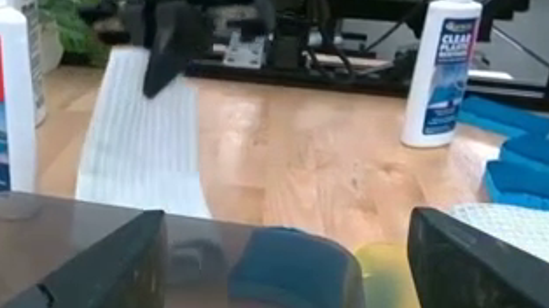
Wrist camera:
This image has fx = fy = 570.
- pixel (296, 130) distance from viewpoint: 613 millimetres.
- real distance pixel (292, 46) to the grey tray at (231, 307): 509 millimetres.
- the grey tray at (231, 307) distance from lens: 295 millimetres.
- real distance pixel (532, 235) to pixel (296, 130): 262 millimetres.
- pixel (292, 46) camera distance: 751 millimetres.
